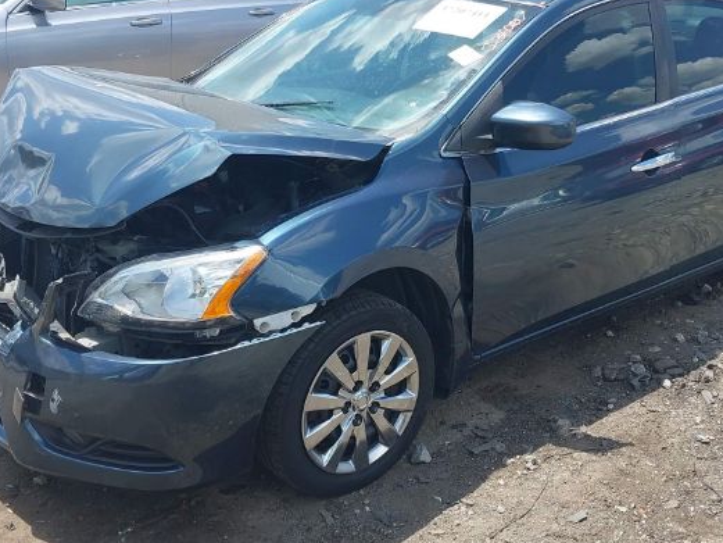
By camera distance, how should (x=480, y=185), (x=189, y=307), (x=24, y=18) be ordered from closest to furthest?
1. (x=189, y=307)
2. (x=480, y=185)
3. (x=24, y=18)

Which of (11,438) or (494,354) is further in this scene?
(494,354)

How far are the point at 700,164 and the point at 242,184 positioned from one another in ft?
7.12

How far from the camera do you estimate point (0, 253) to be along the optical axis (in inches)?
129

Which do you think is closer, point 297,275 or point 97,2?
point 297,275

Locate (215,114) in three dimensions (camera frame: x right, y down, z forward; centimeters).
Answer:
(-51, -55, 328)

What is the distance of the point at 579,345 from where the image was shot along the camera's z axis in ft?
14.7

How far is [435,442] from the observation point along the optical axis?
12.0ft

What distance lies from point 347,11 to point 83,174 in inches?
68.0

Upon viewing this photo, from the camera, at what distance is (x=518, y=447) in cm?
364

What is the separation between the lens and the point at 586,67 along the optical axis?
12.7 ft

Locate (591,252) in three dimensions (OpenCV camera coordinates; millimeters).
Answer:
(953, -81, 3860)

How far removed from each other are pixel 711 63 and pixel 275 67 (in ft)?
6.82

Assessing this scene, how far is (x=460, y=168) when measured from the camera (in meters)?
3.39

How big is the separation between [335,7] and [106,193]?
1.87 meters

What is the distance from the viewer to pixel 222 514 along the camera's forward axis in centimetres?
322

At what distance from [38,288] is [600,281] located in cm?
225

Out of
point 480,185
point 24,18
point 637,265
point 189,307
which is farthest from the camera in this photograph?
point 24,18

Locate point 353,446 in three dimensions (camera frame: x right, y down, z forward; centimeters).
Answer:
(-3, 60, 325)

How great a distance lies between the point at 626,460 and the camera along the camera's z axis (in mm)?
3576

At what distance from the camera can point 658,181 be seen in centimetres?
405

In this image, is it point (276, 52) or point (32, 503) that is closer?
point (32, 503)

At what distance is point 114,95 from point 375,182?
1.06m
